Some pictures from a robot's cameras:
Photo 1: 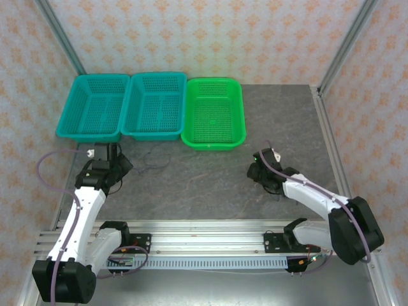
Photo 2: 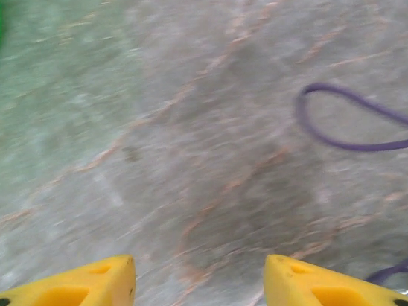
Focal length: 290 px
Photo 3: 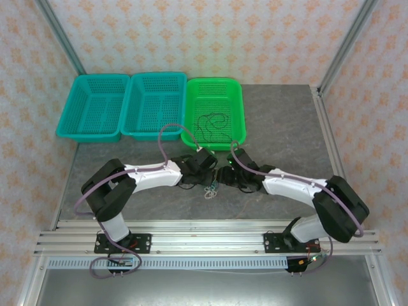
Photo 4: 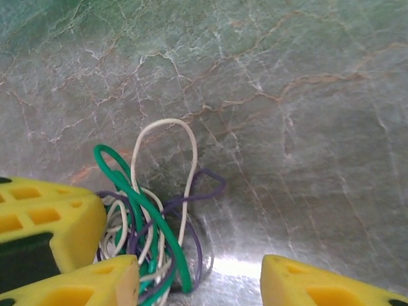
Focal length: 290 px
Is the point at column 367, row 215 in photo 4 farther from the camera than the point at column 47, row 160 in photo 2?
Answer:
No
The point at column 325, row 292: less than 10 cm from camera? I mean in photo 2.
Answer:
Yes
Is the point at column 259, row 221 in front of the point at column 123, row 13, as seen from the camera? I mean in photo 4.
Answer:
Yes
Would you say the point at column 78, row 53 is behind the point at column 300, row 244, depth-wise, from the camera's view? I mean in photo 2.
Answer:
Yes
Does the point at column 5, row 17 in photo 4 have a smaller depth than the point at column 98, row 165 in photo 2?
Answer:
No
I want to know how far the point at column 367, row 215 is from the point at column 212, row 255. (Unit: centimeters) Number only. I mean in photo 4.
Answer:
6.7
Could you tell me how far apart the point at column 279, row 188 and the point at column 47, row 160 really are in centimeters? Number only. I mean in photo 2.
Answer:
11.7
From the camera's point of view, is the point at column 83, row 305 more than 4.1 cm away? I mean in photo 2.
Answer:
Yes
